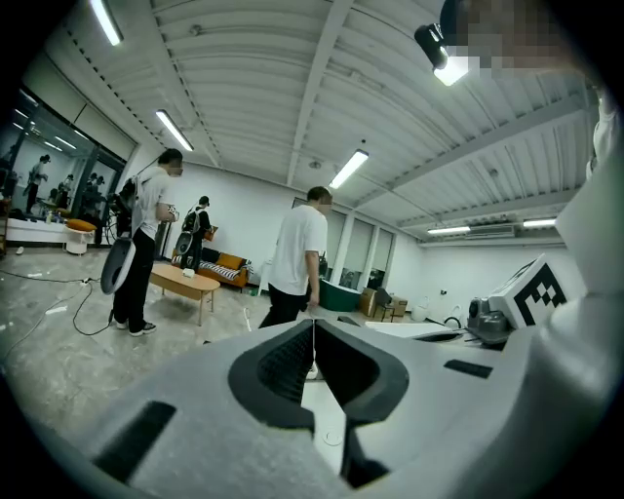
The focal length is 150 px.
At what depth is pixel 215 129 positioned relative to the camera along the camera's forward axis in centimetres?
200.9

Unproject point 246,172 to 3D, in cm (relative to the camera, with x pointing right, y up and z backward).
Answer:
(-168.6, 195.1, -334.1)

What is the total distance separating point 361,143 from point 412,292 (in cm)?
522.7

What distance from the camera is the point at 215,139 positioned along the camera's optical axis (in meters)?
2.339

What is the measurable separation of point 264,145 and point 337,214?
268.2 cm

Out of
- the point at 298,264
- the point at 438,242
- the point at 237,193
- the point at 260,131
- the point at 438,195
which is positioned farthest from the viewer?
the point at 438,242

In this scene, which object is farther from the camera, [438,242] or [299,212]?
[438,242]

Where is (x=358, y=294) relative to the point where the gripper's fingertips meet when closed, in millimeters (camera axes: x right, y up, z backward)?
(1175, -1124, -3481)

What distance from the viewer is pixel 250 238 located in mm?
3614

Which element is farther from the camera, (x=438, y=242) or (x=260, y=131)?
(x=438, y=242)

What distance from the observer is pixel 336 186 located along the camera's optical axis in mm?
2786

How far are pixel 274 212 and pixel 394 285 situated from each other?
4429 mm

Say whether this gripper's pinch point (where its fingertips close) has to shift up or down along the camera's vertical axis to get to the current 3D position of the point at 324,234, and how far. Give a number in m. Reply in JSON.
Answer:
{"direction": "up", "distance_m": 0.157}

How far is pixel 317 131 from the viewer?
188.0 cm

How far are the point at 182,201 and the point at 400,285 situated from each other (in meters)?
7.129

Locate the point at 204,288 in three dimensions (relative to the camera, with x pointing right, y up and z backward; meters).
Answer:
(-1.218, -0.452, -1.418)

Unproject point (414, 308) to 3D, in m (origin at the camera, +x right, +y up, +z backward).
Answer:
(3.337, -1.938, -4.033)

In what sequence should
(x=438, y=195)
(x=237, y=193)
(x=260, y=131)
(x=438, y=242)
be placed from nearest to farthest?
(x=260, y=131), (x=438, y=195), (x=237, y=193), (x=438, y=242)

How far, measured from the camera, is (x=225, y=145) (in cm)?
253.1

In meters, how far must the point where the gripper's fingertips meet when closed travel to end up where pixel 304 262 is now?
0.940

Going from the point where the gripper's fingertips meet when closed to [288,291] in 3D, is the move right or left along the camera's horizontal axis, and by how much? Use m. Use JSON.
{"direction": "left", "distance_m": 0.180}

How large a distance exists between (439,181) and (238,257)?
447.6 cm

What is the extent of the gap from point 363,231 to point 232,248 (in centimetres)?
381.1

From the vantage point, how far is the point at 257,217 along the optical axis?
366.4 cm

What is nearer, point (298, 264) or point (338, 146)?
point (298, 264)

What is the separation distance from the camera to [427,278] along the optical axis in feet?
14.606

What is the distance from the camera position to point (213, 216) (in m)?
3.349
